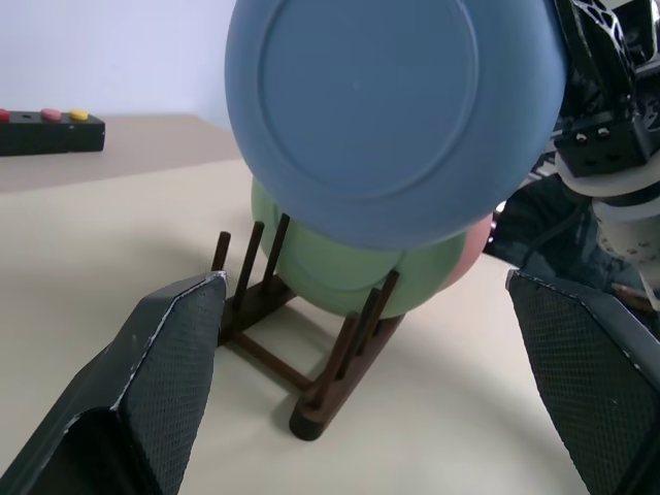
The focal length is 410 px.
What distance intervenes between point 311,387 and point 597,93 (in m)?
0.242

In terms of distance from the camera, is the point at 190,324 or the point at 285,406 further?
the point at 285,406

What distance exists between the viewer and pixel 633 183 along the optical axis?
226mm

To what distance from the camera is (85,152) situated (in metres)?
0.550

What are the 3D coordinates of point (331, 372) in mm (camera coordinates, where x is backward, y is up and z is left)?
(-279, -83, -1)

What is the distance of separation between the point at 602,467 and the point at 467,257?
1.031 ft

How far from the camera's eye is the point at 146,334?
2.60 inches

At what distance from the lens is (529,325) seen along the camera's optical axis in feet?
0.302

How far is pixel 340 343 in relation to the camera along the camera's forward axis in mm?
282

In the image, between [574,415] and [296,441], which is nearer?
[574,415]

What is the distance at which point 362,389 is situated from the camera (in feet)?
1.071

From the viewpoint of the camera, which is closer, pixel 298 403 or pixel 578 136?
pixel 578 136

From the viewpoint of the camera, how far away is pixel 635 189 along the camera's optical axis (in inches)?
9.04

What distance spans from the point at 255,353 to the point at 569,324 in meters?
0.265

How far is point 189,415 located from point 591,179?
0.249m

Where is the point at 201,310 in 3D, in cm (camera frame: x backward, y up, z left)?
(-8.6, -1.2, 2.7)

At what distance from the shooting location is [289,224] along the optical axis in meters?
0.343

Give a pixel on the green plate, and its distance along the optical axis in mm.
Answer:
(340, 272), 339 mm
